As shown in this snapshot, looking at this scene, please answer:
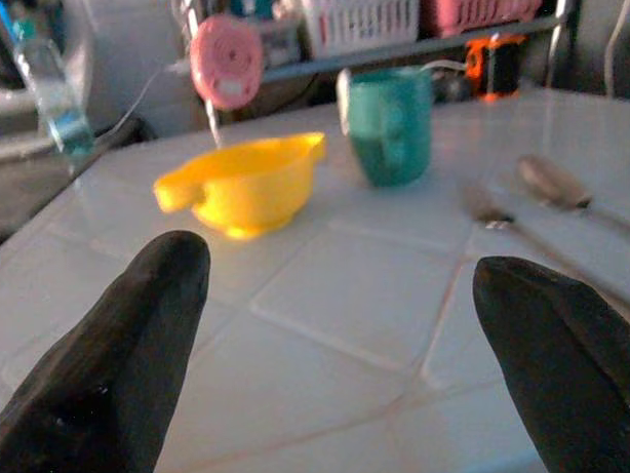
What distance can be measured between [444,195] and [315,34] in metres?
0.543

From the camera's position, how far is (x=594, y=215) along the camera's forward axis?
27.6 cm

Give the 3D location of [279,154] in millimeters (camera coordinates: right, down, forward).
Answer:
(-31, -73, 368)

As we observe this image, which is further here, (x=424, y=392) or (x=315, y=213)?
(x=315, y=213)

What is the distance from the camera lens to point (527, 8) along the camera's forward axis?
0.819 m

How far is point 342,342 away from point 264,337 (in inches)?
1.67

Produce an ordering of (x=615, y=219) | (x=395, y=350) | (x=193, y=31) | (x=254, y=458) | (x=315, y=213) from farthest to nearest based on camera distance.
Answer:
(x=193, y=31) > (x=315, y=213) > (x=615, y=219) > (x=395, y=350) > (x=254, y=458)

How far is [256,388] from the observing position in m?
0.191

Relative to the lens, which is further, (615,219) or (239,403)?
(615,219)

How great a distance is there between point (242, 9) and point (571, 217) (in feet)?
2.781

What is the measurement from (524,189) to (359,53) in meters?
0.554

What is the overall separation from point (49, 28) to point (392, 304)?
94.8 cm

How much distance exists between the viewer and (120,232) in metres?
0.384

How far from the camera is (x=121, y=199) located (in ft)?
1.571

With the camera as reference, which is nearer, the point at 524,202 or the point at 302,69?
the point at 524,202

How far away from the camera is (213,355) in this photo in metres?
0.214

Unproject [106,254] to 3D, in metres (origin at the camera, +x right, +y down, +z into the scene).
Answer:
(-0.173, 0.015, 0.344)

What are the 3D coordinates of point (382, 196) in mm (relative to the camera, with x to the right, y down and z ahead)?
(58, -35, 359)

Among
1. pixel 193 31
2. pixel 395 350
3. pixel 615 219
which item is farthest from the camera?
pixel 193 31

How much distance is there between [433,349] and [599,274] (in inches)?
4.20

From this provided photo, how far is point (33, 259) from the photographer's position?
1.190 ft

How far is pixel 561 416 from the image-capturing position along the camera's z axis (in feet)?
0.225

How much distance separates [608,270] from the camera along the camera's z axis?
22.3cm
